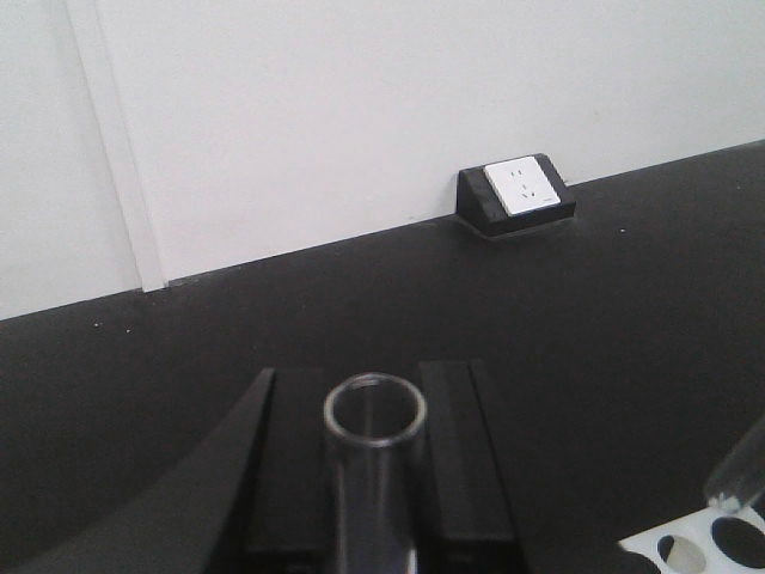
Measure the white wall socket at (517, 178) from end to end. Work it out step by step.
True size ~ 8.3 cm
Edges: (507, 160), (535, 208)
Apparent size = sqrt((535 - 507)**2 + (208 - 160)**2) = 56 px
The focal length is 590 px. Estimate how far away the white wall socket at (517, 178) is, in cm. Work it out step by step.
Depth = focal length * true size / apparent size = 590 * 8.3 / 56 = 87.4 cm
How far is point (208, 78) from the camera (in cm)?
64.2
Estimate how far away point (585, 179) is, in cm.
95.9
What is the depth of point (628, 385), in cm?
55.7
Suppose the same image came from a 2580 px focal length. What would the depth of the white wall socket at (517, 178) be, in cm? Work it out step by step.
Depth = focal length * true size / apparent size = 2580 * 8.3 / 56 = 382.4 cm
